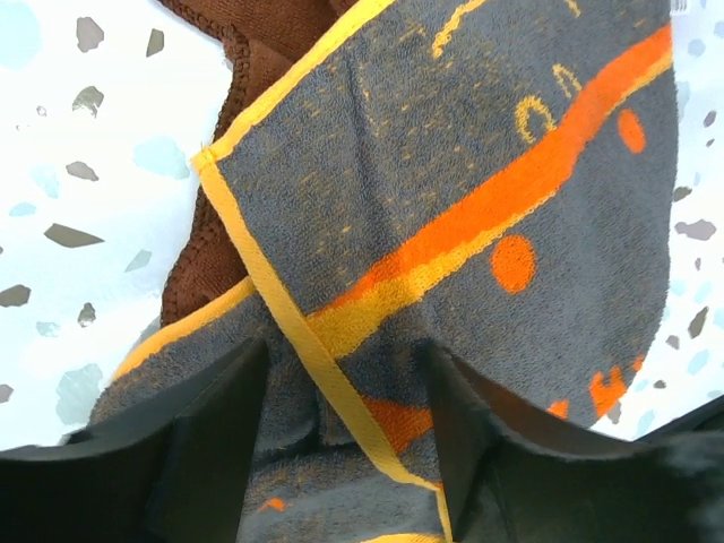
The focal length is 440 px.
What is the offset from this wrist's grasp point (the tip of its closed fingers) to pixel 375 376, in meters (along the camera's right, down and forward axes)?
(0.010, 0.010, 0.001)

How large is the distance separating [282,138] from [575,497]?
0.122m

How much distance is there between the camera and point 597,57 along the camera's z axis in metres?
0.171

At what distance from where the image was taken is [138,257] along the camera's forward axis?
17.0cm

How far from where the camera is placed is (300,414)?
0.162 m

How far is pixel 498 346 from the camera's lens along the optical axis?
0.507 ft

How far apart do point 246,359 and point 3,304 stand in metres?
0.110

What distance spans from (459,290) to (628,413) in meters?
0.194

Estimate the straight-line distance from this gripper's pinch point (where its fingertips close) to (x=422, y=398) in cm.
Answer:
3.3

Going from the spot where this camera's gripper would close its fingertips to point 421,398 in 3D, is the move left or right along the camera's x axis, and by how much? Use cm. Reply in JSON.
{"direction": "right", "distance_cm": 2.6}

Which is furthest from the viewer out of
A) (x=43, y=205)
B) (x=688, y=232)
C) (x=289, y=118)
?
(x=688, y=232)

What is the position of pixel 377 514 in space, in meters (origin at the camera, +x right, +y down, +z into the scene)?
(0.004, 0.108, 0.199)

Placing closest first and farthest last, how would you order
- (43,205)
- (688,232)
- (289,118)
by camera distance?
(289,118)
(43,205)
(688,232)

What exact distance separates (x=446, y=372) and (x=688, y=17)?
222 mm

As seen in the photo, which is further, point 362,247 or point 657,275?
point 657,275

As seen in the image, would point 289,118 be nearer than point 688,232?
Yes

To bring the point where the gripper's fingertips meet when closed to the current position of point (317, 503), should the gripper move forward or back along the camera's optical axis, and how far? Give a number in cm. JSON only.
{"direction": "forward", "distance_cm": 3.8}

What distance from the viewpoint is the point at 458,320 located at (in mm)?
149

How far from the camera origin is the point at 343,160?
13.8 centimetres

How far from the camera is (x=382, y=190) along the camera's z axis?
139mm

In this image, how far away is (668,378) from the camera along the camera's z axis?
10.64 inches

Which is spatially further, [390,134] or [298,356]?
[298,356]

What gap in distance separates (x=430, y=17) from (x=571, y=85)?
6.2 centimetres

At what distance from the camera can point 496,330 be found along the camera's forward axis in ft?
0.503

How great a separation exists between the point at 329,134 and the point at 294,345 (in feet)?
0.227

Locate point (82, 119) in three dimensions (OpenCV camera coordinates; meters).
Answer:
(-0.101, -0.055, 0.153)

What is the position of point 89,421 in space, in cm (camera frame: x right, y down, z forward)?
(-10.9, 5.7, 17.0)
